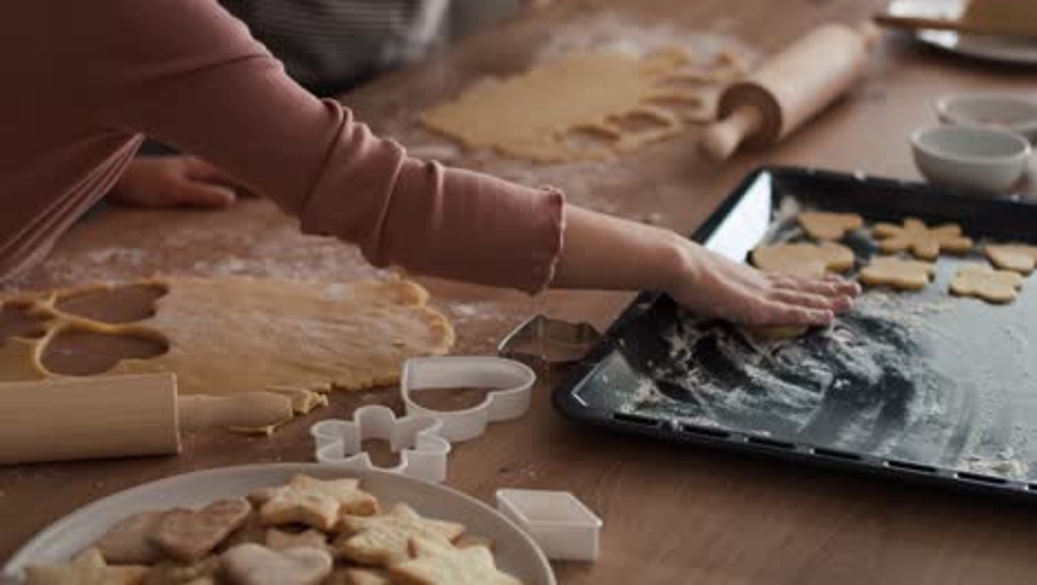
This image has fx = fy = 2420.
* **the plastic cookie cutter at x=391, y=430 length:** 0.08 m
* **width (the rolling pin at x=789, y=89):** 0.06 m
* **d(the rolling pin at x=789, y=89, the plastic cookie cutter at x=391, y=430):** 0.66 m
